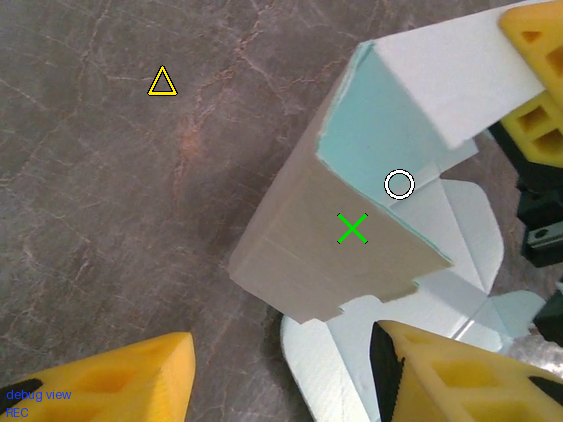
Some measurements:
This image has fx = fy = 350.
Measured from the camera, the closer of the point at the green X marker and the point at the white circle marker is the point at the green X marker.
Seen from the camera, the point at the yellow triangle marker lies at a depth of 0.167 meters.
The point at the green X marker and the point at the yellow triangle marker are 0.128 meters apart.
